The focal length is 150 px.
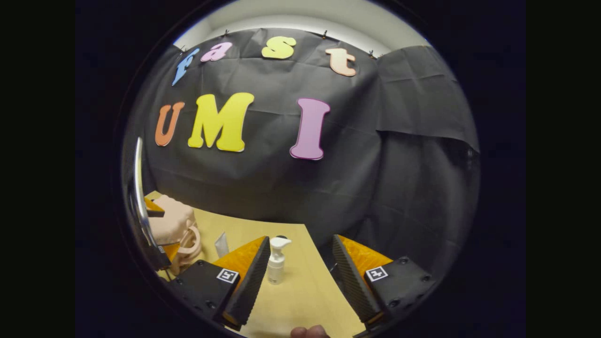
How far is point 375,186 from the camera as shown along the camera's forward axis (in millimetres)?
874

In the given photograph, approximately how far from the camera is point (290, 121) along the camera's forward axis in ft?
2.128

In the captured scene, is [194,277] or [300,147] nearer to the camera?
[194,277]

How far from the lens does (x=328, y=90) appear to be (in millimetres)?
648

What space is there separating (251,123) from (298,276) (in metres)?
0.732

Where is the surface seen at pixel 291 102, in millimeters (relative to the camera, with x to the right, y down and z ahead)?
(-25, -429, 633)

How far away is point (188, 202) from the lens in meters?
0.704

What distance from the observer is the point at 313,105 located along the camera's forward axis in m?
0.649

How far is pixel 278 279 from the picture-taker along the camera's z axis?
37.9 centimetres

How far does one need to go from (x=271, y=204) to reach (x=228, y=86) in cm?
74.3

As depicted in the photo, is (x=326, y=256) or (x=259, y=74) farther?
(x=326, y=256)

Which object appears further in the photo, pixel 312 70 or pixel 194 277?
pixel 312 70

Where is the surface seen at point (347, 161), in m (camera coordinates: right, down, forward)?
(0.272, -0.138, 0.805)

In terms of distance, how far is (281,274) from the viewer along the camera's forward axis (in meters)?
0.377

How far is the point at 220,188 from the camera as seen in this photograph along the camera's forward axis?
709mm

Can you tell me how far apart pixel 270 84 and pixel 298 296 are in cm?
97.4

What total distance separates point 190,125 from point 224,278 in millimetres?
875

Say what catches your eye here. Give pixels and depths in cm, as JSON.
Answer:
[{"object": "table", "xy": [300, 291], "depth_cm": 36.2}, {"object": "pump bottle", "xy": [276, 263], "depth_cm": 34.7}]
